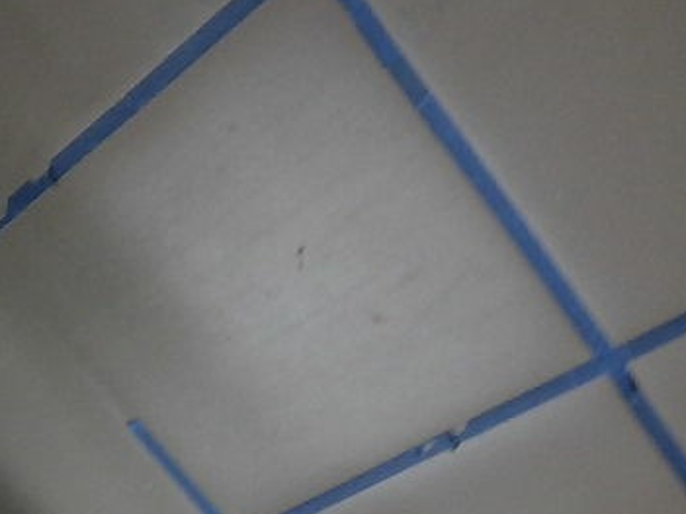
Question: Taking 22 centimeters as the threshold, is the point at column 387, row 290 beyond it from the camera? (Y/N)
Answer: Y

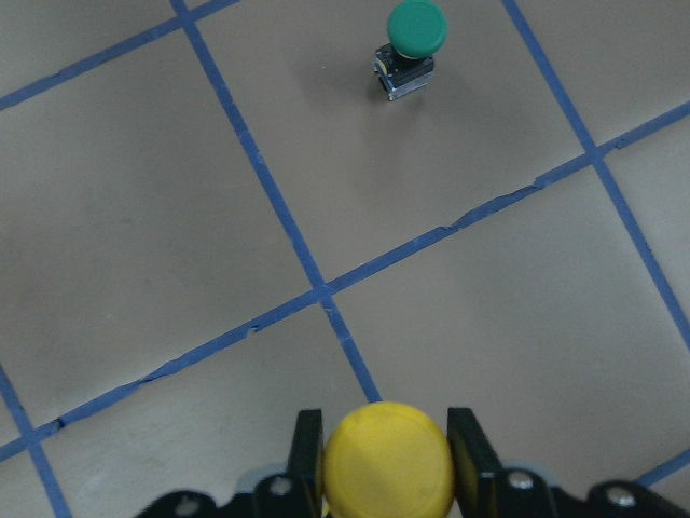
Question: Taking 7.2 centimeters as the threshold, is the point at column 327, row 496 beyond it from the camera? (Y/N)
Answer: Y

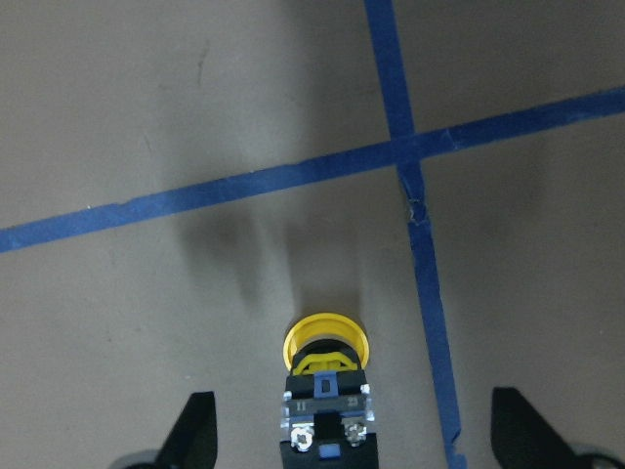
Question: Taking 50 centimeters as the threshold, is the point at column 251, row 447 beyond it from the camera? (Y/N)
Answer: N

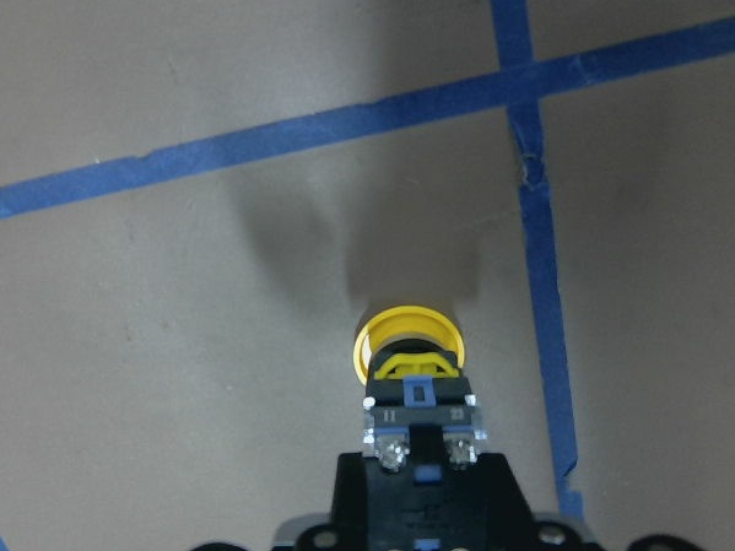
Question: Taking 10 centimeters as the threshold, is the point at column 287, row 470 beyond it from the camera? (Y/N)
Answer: Y

